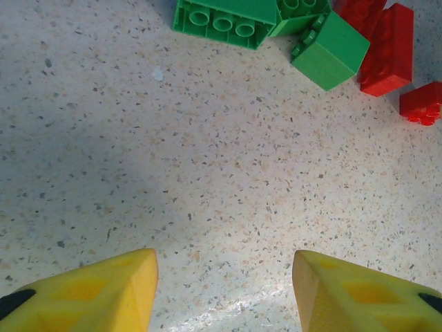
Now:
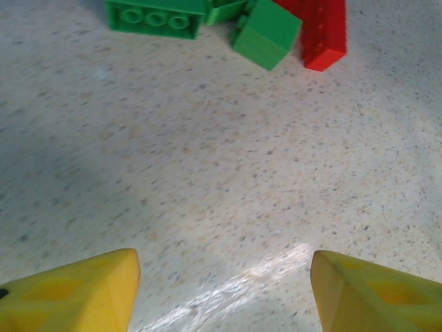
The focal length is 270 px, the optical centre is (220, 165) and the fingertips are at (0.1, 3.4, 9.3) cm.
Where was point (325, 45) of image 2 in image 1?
[390, 71]
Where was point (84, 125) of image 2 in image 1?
[136, 127]
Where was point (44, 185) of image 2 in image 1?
[88, 188]
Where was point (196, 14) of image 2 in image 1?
[267, 23]
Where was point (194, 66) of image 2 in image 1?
[252, 76]
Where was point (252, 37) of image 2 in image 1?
[318, 53]
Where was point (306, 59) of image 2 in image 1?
[365, 82]
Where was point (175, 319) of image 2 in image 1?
out of view
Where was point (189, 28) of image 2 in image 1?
[252, 37]
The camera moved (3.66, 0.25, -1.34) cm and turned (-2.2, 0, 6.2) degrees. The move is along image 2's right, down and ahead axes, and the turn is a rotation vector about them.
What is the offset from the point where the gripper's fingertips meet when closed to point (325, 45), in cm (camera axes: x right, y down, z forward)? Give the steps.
In image 1: (390, 71)
Lens distortion: small
With the camera's turn undone = (390, 71) rotated by (2.2, 0, -6.2) degrees = (381, 41)
Disparity in x = 381 - 325 = 56 px
Pixels from centre = 381 - 220 = 161 px
Depth = (focal length * move right - pixels from centre * move ahead) / disparity = (270 * 3.66 - 161 * (-1.34)) / 56 = (988.2 - (-215.74)) / 56 = 1203.94 / 56 = 21.5 cm
Right of the camera = (x - centre x) * depth / focal length = (325 - 220) * 21.5 / 270 = 8.4 cm
Down from the camera = (y - centre y) * depth / focal length = (45 - 165) * 21.5 / 270 = -9.6 cm
From the fingertips = (right, down, depth) - fingertips = (8.4, -9.6, 21.5) - (0.1, 3.4, 9.3) = (8.3, -13.0, 12.2) cm
Between the fingers? no
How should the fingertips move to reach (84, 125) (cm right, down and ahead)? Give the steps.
In image 1: (136, 127)
Lens distortion: small
With the camera's turn undone = (136, 127) rotated by (2.2, 0, -6.2) degrees = (131, 126)
Disparity in x = 131 - 84 = 47 px
Pixels from centre = 131 - 220 = -89 px
Depth = (focal length * move right - pixels from centre * move ahead) / disparity = (270 * 3.66 - (-89) * (-1.34)) / 47 = (988.2 - 119.26) / 47 = 868.94 / 47 = 18.5 cm
Right of the camera = (x - centre x) * depth / focal length = (84 - 220) * 18.5 / 270 = -9.3 cm
Down from the camera = (y - centre y) * depth / focal length = (125 - 165) * 18.5 / 270 = -2.7 cm
From the fingertips = (right, down, depth) - fingertips = (-9.3, -2.7, 18.5) - (0.1, 3.4, 9.3) = (-9.4, -6.1, 9.2) cm
Between the fingers? no
